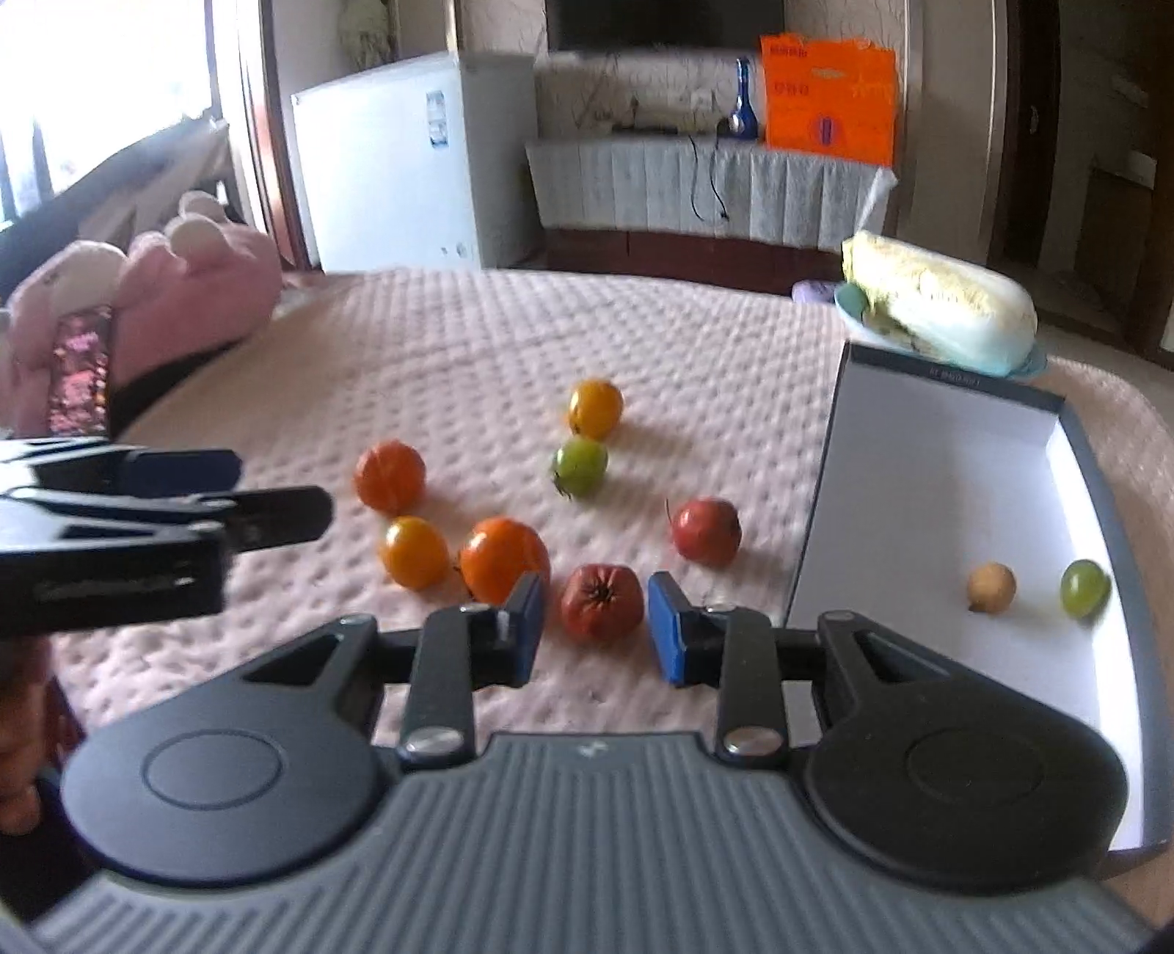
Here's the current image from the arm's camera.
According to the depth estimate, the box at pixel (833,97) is 1.240 m from the camera.
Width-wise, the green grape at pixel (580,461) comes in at 0.027 m.
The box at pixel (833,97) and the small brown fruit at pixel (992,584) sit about 1.608 m from each other.
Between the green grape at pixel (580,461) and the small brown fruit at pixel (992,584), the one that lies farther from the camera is the green grape.
